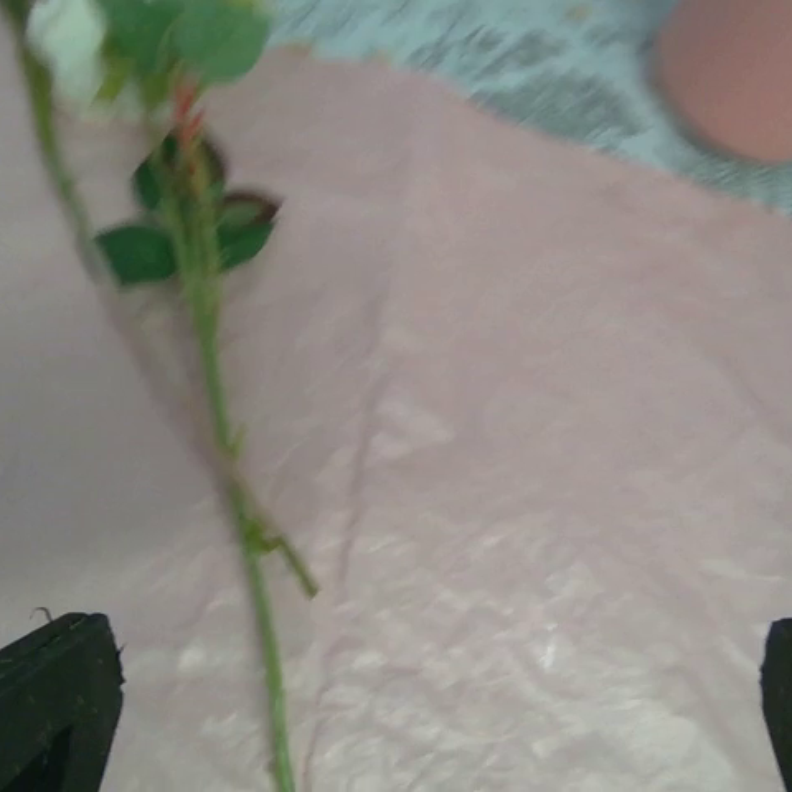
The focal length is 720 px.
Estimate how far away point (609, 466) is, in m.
0.330
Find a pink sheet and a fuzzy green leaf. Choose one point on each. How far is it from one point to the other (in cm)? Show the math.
Pink sheet: at (537, 372), depth: about 33.8 cm
Fuzzy green leaf: at (137, 248), depth: about 29.8 cm
Offset in the image plane: about 18.0 cm
Depth offset = 33.8 - 29.8 = 4.0 cm
Total distance = sqrt(offset in the image plane^2 + depth offset^2) = sqrt(18.0^2 + 4.0^2) = 18.4 cm
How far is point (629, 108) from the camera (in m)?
0.426
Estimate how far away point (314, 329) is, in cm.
31.2
